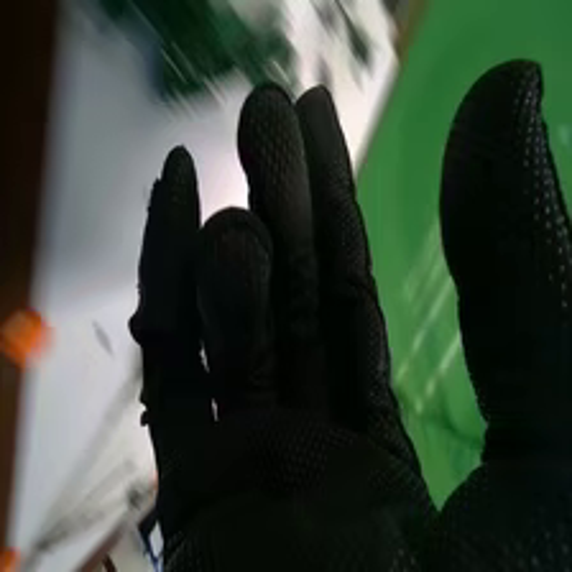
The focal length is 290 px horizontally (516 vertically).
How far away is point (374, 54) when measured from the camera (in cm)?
30.1

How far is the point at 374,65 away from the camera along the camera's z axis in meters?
0.312
